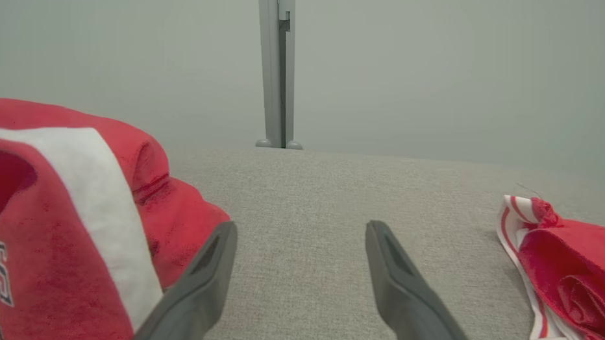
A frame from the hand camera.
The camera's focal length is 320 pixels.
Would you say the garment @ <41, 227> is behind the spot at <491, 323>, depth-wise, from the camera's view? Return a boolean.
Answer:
false
